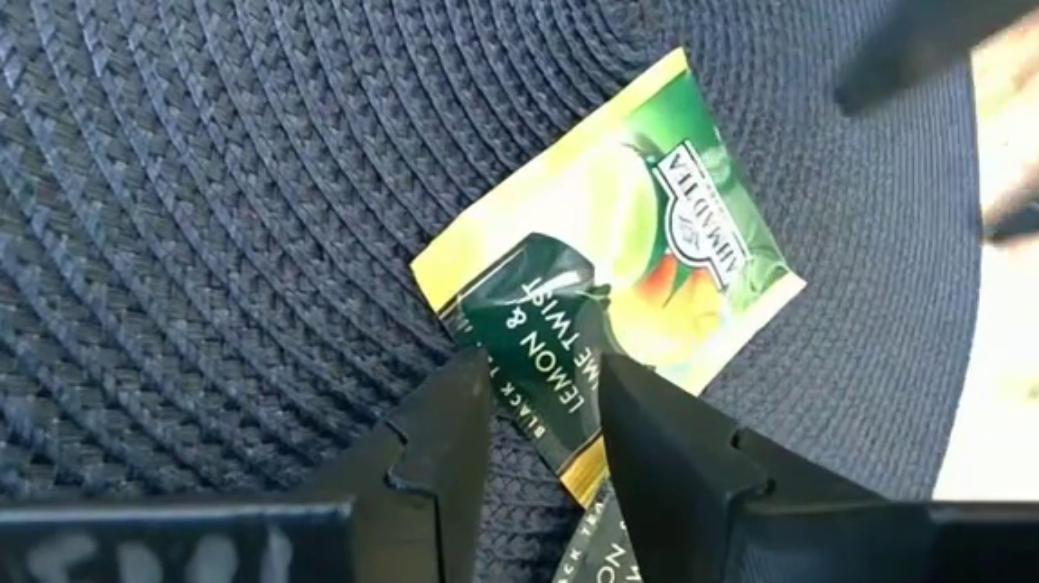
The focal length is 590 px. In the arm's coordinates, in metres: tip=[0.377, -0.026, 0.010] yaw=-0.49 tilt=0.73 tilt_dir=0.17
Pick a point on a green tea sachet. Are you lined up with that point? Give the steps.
Green tea sachet: at (611, 269)
Going straight down, the gripper lands at: (547, 376)
Gap right in the picture ≈ 0.011 m
Gap up in the picture ≈ 0.020 m
Picture right, in the arm's axes = (cos(yaw), sin(yaw)) = (cos(-0.49), sin(-0.49)) = (0.882, -0.471)
Picture up, in the arm's axes = (-sin(yaw), cos(yaw)) = (0.471, 0.882)
Move = gap right × picture right + gap up × picture up = 0.011 × (0.882, -0.471) + 0.020 × (0.471, 0.882) = (0.019, 0.012) m
Goal = tip + move = (0.377, -0.026) + (0.019, 0.012) = (0.396, -0.014) m
Length of the move = √(0.019² + 0.012²) = 0.022 m
Lined up (within 0.02 m)? 0.022 ≥ 0.02, so no
